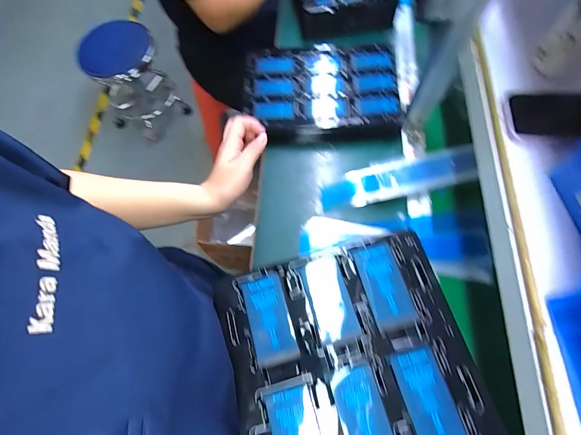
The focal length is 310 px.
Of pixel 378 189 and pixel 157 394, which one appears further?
pixel 378 189

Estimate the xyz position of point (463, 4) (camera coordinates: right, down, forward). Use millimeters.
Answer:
(239, -295, 429)

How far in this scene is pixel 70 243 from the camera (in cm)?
18.5

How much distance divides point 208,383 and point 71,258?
5.16 inches

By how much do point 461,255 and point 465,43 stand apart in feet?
1.140

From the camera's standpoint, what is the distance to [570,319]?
0.916ft

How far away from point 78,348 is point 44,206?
9.1 cm

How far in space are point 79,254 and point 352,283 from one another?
9.63 inches

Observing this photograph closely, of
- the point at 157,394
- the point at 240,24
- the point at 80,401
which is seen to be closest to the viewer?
the point at 80,401

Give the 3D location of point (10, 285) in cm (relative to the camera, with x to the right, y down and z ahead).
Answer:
(-13.8, 3.3, 15.3)

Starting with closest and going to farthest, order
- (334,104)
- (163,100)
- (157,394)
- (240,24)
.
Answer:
(157,394) → (334,104) → (240,24) → (163,100)

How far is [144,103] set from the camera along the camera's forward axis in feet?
4.920

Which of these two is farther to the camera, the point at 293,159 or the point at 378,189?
the point at 293,159

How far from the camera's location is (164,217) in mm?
397

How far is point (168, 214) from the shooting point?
39.4cm

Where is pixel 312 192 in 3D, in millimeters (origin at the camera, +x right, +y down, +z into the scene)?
(46, -52, 636)

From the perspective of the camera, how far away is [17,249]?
6.31 inches

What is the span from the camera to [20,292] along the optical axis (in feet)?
0.510

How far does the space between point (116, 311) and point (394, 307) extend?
249mm

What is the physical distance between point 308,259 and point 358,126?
390mm

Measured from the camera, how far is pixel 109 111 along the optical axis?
4.964ft

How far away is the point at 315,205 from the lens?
0.613 meters

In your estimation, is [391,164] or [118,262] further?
[391,164]
